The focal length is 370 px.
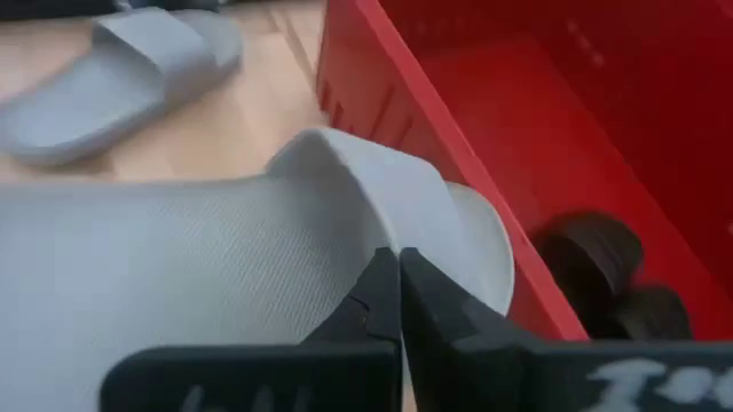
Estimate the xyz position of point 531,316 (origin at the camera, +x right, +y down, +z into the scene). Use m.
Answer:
(0.098, 0.066, 0.219)

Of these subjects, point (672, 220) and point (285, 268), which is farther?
point (672, 220)

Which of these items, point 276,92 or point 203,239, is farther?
point 276,92

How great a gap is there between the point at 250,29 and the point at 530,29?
0.43m

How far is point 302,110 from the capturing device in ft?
1.53

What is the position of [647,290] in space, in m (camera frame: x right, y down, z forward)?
(0.312, 0.095, 0.409)

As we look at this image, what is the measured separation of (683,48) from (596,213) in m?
0.23

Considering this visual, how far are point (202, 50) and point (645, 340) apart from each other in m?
0.55

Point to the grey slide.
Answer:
(172, 285)

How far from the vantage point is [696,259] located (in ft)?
1.69

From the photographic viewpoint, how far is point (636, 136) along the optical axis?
1.752 ft

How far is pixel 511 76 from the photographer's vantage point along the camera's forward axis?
575 mm

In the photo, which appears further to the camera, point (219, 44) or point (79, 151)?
point (219, 44)

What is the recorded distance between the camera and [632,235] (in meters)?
0.45

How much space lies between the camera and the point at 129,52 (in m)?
0.36

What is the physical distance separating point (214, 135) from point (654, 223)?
599 millimetres

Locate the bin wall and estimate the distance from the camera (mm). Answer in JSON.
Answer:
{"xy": [378, 93], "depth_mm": 323}

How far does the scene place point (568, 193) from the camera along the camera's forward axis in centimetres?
51.6

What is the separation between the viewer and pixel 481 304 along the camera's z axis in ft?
0.22
